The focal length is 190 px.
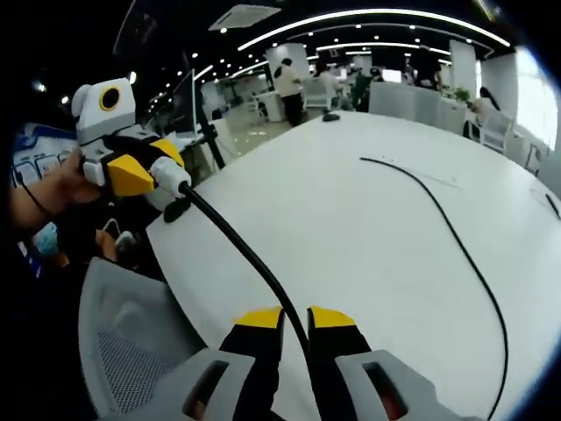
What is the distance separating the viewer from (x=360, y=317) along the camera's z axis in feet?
0.666

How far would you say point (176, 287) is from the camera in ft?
0.940

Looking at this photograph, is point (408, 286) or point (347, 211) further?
point (347, 211)

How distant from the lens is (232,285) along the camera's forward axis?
0.276 m

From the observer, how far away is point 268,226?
1.192 feet

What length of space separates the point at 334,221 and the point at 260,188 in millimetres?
224

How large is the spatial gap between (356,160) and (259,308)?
0.453m

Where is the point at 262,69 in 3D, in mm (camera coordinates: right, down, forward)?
(-860, -4795, 4524)

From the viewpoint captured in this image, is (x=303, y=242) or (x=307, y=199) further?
(x=307, y=199)

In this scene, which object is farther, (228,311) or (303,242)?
(303,242)

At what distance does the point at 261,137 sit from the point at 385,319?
12.119 ft

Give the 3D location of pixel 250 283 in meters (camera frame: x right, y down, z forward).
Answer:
(-0.061, 0.103, 0.275)

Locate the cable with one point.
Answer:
(247, 256)

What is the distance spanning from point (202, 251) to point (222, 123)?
1.925 meters

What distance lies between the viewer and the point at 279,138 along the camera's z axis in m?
0.761

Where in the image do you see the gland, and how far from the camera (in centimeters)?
(173,181), 9.7 centimeters

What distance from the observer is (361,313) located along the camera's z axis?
20.7 centimetres

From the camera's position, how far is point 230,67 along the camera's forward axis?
166.89 inches

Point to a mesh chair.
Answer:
[140,352]

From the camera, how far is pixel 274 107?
12.005 feet
